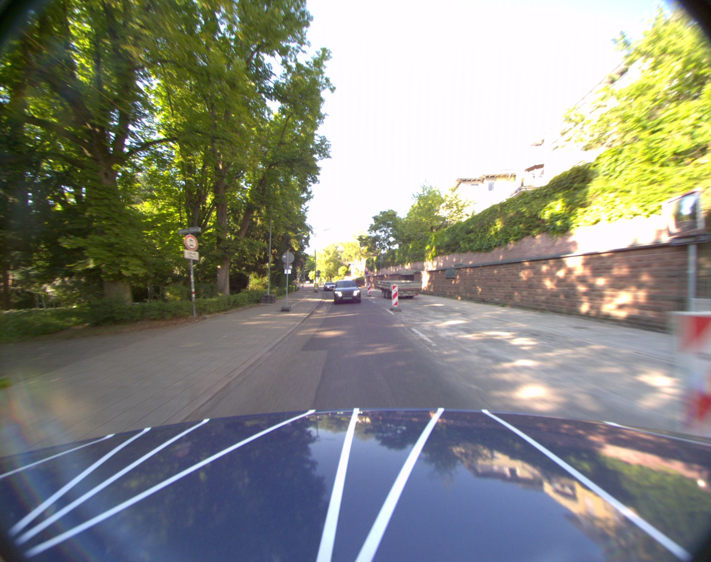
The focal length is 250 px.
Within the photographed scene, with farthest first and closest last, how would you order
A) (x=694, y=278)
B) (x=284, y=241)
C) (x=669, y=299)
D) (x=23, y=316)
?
(x=284, y=241)
(x=23, y=316)
(x=669, y=299)
(x=694, y=278)

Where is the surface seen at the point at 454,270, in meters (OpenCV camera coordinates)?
(7.82, -1.08, 20.10)

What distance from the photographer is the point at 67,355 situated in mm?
5988

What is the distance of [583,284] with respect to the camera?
8.74 metres

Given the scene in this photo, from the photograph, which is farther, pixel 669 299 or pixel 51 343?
pixel 51 343

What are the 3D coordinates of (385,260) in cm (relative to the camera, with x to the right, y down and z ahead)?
(474, -392, 4159)

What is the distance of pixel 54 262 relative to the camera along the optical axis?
11.3 meters

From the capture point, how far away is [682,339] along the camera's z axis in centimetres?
610

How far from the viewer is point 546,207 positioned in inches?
438

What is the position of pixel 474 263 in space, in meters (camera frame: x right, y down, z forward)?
(8.10, -1.38, 17.14)

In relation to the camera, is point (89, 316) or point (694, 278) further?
point (89, 316)

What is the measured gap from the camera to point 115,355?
5596 mm

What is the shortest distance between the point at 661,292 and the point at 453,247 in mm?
13871

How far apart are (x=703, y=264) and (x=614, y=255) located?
2.00m

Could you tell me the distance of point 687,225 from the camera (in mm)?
5725

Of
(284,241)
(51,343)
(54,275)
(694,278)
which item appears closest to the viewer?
(694,278)

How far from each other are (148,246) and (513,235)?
17.5m

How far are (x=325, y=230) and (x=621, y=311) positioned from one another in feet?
99.2

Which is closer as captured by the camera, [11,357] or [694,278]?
[694,278]

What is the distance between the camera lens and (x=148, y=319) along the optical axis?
8.96 meters

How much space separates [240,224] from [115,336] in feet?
40.4

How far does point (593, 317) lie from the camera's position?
27.5 feet

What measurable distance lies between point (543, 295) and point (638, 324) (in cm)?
351
